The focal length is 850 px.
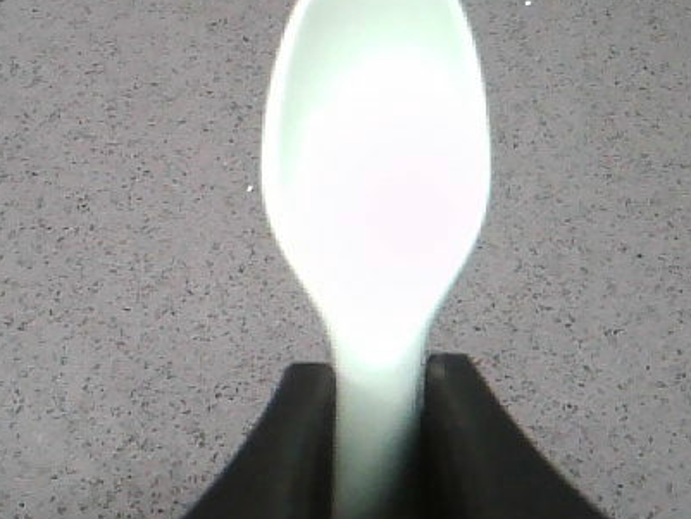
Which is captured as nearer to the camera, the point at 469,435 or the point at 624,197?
the point at 469,435

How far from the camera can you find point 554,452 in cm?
37.4

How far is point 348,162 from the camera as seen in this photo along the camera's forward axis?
0.125 metres

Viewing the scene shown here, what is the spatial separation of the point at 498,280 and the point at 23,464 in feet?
0.742

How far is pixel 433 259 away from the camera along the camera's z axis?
4.81 inches

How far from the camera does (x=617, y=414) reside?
15.04 inches

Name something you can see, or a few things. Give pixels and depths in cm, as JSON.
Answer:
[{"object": "mint-green spoon", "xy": [378, 154], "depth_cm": 12.5}]

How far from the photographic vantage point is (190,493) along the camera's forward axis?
35.8cm

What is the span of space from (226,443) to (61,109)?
0.677 ft

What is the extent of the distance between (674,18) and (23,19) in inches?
15.30

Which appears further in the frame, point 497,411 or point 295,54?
point 295,54

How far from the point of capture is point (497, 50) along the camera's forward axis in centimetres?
49.1

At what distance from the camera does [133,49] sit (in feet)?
1.567

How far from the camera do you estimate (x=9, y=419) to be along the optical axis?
1.216 ft

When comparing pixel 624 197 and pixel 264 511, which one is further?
pixel 624 197

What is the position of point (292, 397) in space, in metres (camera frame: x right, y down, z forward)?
(-0.007, 0.017, 0.104)

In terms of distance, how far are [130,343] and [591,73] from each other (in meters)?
0.297

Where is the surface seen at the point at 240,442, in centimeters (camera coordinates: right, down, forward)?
(-4.5, 7.7, 36.9)
